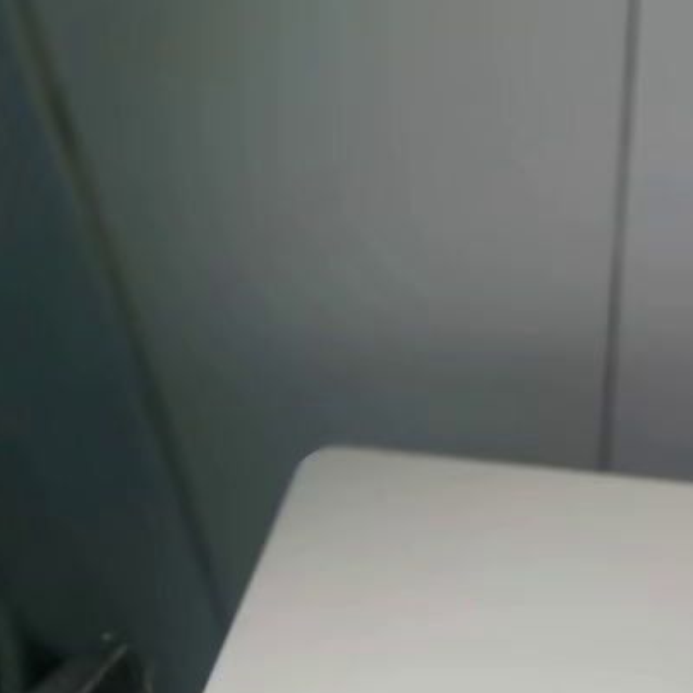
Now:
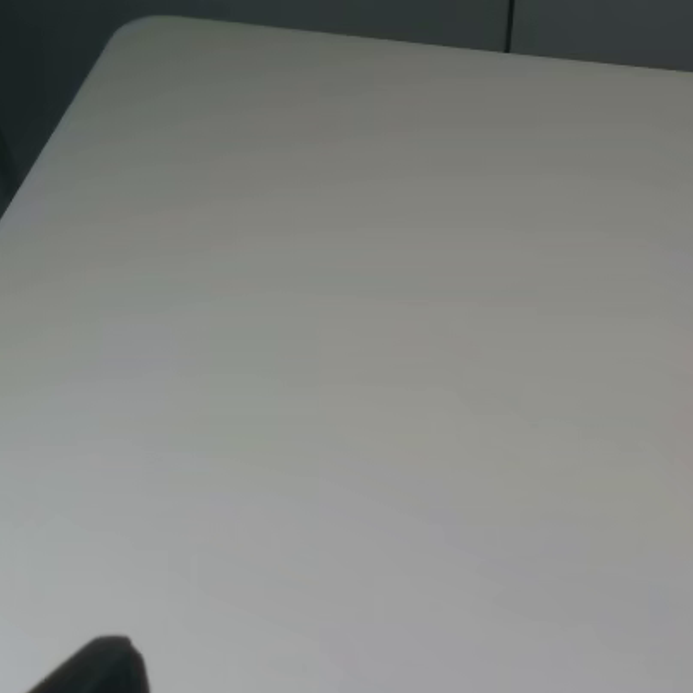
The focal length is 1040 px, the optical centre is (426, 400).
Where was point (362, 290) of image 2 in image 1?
out of view
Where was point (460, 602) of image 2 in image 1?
out of view
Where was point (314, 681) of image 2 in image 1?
out of view
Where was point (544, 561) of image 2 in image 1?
out of view
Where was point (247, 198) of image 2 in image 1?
[402, 614]
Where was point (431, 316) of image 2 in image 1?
out of view
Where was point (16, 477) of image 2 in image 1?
out of view
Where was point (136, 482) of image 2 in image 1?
out of view
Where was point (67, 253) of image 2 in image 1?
[265, 669]
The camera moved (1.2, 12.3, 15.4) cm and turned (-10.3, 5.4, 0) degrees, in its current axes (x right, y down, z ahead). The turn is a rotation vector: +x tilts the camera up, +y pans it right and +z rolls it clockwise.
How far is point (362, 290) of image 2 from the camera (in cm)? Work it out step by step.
In image 1: out of view, so can't triangulate
Depth by eye ≈ 51.4 cm
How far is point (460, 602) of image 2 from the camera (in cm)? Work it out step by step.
In image 1: out of view, so can't triangulate
Depth by eye ≈ 40.8 cm
